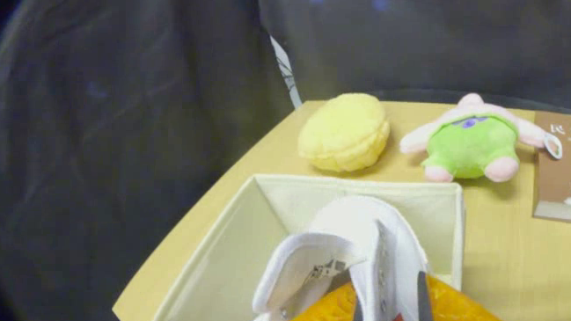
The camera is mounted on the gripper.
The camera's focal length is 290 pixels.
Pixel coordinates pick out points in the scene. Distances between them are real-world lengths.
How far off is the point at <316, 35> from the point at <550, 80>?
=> 70.3 cm
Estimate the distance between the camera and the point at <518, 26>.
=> 46.4 cm
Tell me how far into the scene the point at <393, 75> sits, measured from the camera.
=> 77.4 cm
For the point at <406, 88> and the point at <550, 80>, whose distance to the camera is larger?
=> the point at <406, 88>
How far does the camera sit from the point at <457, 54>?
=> 62.2 cm
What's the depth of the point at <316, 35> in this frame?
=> 82.8 cm
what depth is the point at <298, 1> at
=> 77.9 cm
